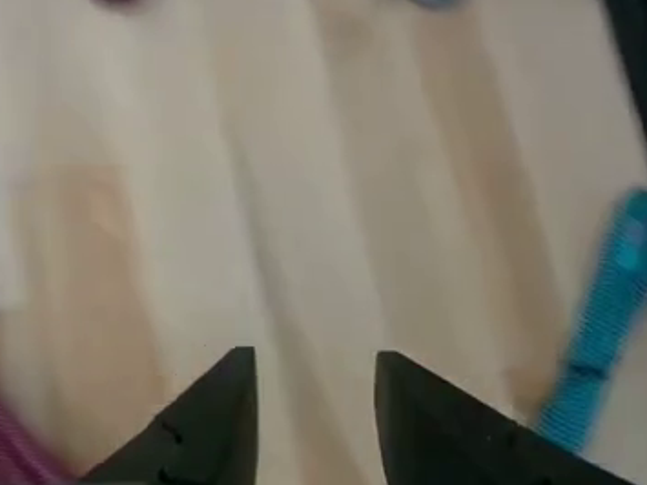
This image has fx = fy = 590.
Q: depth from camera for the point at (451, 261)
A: Close to 0.273 meters.
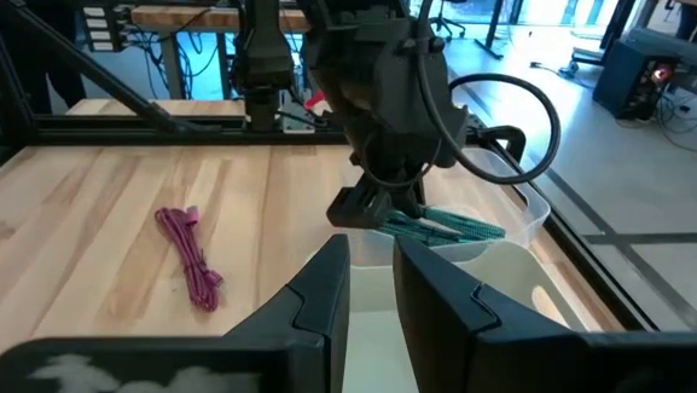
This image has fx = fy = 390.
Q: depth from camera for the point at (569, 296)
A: Close to 0.403 meters.
